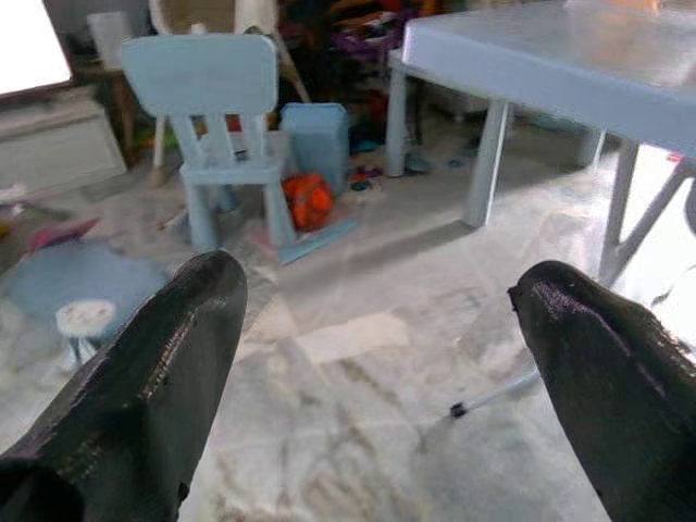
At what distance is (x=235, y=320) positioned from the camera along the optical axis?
0.095 m

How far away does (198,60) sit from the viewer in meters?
1.018

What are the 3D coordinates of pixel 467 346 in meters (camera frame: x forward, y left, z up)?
(1.065, -0.287, -0.216)

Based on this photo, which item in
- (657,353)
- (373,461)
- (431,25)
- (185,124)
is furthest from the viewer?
(185,124)

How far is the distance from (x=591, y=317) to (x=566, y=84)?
0.375m

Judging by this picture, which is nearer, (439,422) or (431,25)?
(431,25)

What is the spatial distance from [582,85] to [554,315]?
0.361 m

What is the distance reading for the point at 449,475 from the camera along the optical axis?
0.839 m

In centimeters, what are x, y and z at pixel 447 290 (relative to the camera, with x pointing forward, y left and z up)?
(121.1, -27.2, -9.3)

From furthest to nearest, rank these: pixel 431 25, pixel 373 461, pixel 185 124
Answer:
pixel 185 124
pixel 373 461
pixel 431 25

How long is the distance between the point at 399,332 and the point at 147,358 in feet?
3.508

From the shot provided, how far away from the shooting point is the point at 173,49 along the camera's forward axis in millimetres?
1003

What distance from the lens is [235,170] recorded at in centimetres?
122.4

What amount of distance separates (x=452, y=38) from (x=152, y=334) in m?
0.480

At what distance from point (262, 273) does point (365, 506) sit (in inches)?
27.51

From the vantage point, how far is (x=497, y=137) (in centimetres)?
128.4

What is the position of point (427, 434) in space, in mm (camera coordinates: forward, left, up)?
(901, -163, -363)

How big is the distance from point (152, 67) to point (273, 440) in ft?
2.911

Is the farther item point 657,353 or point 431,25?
point 431,25

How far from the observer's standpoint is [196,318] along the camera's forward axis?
0.073 meters

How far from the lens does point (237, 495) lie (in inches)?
32.62

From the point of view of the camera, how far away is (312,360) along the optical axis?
1050 millimetres

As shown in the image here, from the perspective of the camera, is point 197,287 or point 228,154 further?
point 228,154
